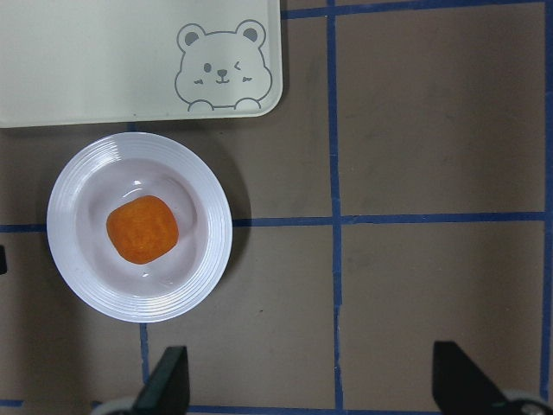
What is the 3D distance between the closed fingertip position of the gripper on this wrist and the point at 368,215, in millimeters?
324

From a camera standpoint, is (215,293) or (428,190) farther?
(215,293)

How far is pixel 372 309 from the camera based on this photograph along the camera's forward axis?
476 millimetres

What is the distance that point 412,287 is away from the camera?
0.470m

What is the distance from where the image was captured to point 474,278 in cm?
46.2

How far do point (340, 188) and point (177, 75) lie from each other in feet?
0.764

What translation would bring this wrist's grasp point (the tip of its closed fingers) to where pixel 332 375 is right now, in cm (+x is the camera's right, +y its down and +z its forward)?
(5.1, 14.9, 32.8)

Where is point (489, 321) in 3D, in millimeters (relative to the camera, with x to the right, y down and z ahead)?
(242, 136, 465)

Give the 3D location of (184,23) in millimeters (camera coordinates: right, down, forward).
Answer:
(-113, -211, 465)

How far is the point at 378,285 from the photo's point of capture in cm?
47.3

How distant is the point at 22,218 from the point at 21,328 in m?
0.146

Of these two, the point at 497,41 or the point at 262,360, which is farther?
the point at 262,360

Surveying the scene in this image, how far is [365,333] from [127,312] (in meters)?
0.286

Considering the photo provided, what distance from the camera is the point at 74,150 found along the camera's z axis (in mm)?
494

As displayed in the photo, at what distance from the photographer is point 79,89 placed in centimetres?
48.3

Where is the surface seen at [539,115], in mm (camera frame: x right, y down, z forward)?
(286, -99, 441)

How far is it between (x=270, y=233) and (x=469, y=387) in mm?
368

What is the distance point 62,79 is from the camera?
0.484m

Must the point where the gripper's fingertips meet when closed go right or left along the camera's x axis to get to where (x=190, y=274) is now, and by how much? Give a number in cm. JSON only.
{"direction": "left", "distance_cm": 11.9}

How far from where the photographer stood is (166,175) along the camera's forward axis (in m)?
0.469

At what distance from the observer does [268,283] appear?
0.486 m

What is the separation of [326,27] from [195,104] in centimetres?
17.4

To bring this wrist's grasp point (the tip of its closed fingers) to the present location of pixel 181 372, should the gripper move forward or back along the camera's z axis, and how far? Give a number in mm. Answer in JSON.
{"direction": "back", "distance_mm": 22}

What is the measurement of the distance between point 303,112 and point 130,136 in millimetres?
199

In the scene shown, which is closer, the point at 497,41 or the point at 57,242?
the point at 497,41
